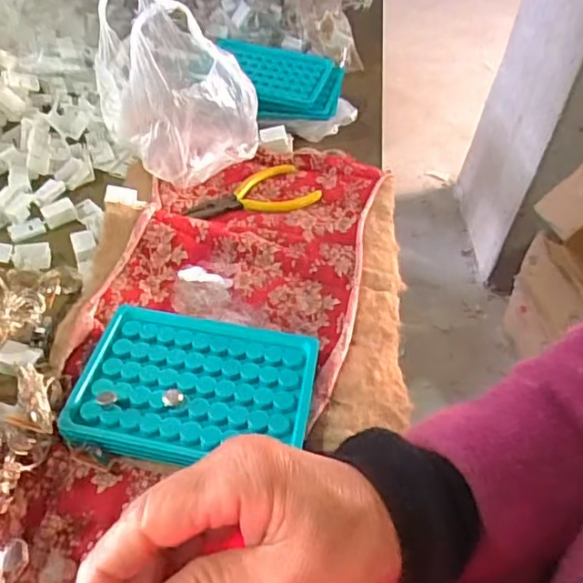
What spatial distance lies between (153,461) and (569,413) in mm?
217

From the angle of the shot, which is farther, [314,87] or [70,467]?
[314,87]

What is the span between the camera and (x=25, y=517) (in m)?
0.294

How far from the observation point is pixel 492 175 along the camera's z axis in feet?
4.896

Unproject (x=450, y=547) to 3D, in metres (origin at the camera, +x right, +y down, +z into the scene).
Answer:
(0.064, 0.104, 0.248)

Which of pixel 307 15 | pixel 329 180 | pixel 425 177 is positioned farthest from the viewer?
pixel 425 177

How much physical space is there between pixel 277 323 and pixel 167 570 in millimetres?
198

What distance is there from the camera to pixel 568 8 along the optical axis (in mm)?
1157

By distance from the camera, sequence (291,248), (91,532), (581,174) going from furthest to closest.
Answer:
(581,174) → (291,248) → (91,532)

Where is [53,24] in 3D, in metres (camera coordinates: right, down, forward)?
(-0.287, -0.322, 0.681)

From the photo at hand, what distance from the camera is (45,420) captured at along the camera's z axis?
0.307m

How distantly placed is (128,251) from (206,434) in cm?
16.7

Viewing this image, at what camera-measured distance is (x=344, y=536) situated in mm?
229

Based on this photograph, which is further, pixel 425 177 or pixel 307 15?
pixel 425 177

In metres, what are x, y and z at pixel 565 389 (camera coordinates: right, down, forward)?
(0.141, 0.051, 0.315)

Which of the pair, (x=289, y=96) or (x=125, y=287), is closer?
(x=125, y=287)

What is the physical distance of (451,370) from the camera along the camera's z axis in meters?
1.294

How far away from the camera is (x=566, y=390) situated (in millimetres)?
315

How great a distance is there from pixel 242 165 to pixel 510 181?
1031 mm

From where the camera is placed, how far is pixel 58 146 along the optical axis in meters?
0.534

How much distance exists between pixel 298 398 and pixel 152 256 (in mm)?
166

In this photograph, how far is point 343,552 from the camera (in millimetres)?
227

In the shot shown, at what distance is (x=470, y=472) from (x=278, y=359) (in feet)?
0.434
